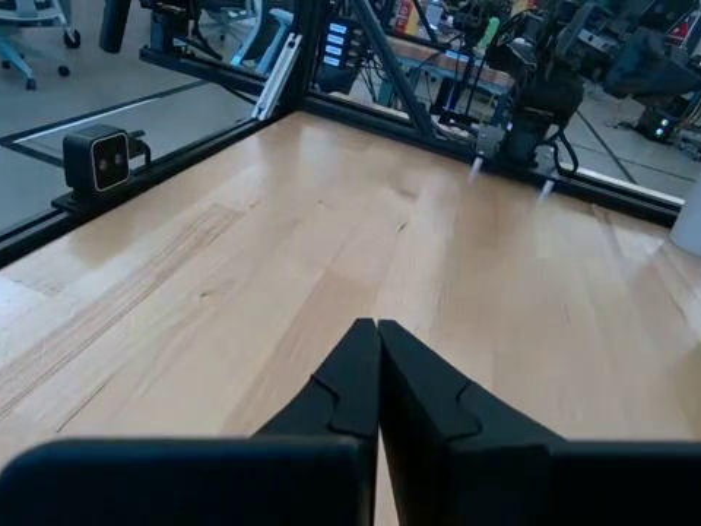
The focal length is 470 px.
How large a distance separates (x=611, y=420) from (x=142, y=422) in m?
0.294

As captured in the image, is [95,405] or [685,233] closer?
[95,405]

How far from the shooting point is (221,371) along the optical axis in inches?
10.83

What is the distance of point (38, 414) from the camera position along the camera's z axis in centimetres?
22.5

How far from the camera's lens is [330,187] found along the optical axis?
52.9cm

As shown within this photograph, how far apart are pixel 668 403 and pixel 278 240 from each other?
12.77 inches

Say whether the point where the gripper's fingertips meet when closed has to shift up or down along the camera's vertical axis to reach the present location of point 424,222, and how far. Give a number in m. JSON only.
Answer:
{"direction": "up", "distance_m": 0.061}

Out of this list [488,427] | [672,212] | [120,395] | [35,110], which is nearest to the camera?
[488,427]

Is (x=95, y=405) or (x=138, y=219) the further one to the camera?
(x=138, y=219)

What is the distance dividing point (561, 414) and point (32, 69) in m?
3.585

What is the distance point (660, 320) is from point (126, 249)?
478mm

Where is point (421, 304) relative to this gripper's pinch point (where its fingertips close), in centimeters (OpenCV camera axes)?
(4.9, 1.5, 27.4)

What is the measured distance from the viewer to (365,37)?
29.83 inches

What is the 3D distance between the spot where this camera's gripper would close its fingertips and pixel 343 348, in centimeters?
2.2

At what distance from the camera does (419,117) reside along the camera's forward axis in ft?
2.368

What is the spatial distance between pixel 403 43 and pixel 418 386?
2021 millimetres

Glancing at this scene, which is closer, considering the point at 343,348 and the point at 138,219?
the point at 343,348

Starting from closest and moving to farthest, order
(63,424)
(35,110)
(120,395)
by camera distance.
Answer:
(63,424) → (120,395) → (35,110)

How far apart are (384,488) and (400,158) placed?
0.510 metres

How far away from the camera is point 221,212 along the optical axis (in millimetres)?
429

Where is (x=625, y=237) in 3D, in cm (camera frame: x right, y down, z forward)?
(35.2, -3.3, 61.8)

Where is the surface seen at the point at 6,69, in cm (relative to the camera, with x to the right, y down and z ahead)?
(-213.1, -119.8, 283.9)

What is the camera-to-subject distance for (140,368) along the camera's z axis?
0.262 meters

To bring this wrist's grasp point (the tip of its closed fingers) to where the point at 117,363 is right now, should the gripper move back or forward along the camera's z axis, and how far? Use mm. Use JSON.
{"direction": "forward", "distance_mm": 152}

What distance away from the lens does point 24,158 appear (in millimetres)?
2006

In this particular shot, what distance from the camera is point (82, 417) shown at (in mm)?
229

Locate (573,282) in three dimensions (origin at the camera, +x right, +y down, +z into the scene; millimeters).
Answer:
(220, 19, 477)
